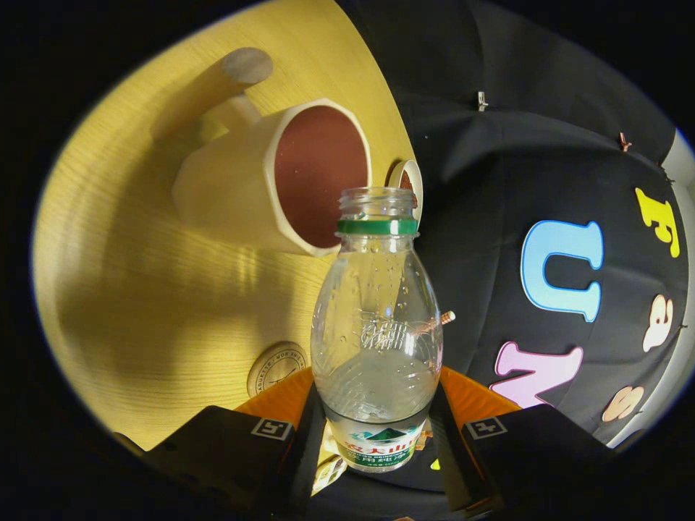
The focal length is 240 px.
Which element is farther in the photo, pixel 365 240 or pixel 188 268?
pixel 188 268

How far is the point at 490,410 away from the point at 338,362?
73mm

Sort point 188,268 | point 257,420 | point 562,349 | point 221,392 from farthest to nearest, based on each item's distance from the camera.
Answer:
point 562,349
point 221,392
point 188,268
point 257,420

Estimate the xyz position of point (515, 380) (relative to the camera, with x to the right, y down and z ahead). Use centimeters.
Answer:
(42.5, 36.4, 42.6)

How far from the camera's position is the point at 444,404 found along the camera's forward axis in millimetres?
84

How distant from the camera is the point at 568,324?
1.305 feet

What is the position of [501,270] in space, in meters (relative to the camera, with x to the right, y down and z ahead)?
(0.398, 0.028, 0.526)

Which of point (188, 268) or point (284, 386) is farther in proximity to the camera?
point (188, 268)

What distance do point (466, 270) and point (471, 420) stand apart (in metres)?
0.574

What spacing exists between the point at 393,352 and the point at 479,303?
55.4cm

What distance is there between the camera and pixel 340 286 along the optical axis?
94 millimetres

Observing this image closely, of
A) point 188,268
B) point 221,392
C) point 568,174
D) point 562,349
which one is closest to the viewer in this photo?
point 188,268

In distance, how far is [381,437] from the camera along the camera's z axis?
0.280 feet

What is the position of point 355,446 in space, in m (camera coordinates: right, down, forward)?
(-0.001, 0.121, 0.094)

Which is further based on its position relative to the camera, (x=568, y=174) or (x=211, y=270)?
(x=568, y=174)

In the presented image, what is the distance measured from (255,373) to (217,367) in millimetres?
60

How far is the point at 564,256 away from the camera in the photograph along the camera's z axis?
0.446 meters

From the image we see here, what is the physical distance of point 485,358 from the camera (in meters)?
0.483

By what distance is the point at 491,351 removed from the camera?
18.95 inches

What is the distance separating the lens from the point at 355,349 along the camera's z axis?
3.49 inches

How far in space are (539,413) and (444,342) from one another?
0.555 meters

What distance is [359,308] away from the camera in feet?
0.293

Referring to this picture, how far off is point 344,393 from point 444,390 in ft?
0.166
